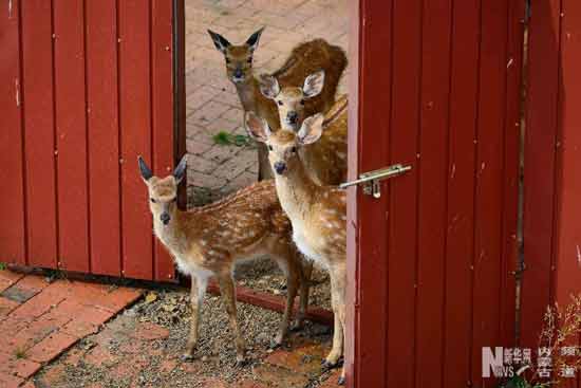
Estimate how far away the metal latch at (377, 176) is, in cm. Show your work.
Edges: (338, 188), (411, 168)
Actual span ~ 39.1 cm
Span in the image = sqrt((411 - 338)**2 + (188 - 168)**2) = 76 px
Focal length ~ 1360 px
Distance from the camera = focal length * actual span / span in the image = 1360 * 39.1 / 76 = 699.7 cm
